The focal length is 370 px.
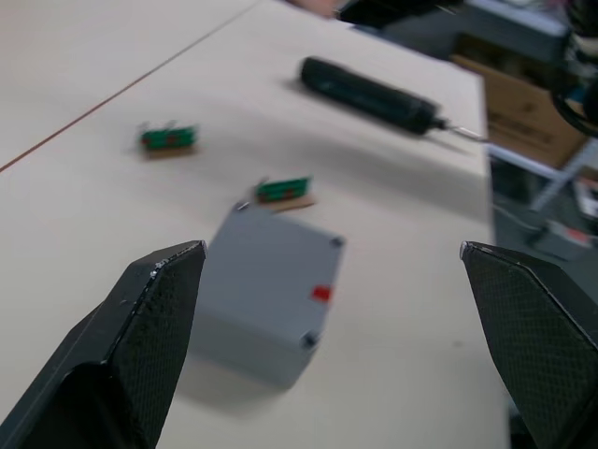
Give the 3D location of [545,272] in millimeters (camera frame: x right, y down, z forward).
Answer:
(49, 10, 73)

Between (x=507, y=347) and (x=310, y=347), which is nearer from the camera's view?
(x=507, y=347)

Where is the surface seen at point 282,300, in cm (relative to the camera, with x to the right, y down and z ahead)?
(-0.9, 3.9, 18.5)

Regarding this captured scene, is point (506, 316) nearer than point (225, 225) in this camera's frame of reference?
Yes

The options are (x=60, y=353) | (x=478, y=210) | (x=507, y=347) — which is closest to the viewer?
(x=60, y=353)

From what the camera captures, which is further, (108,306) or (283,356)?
(283,356)

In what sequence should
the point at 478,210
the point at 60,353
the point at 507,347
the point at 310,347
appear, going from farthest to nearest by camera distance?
the point at 478,210, the point at 310,347, the point at 507,347, the point at 60,353

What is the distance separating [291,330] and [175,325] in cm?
10.6

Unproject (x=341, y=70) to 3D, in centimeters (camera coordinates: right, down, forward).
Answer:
(5.0, -18.3, 44.1)

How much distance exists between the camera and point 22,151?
0.947 ft

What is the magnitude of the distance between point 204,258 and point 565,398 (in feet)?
0.27

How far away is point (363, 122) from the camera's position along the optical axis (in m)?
0.46

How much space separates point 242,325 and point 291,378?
50 mm

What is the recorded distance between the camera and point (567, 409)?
0.06m

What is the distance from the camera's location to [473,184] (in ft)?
1.36

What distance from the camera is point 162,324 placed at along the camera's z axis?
7.1 cm

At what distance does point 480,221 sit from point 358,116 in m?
0.20

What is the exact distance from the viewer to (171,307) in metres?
0.08

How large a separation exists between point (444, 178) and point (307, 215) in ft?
0.61

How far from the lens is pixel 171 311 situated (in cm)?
7.5

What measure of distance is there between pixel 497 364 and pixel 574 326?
2.7cm

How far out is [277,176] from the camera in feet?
1.11

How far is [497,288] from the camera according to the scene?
84 mm
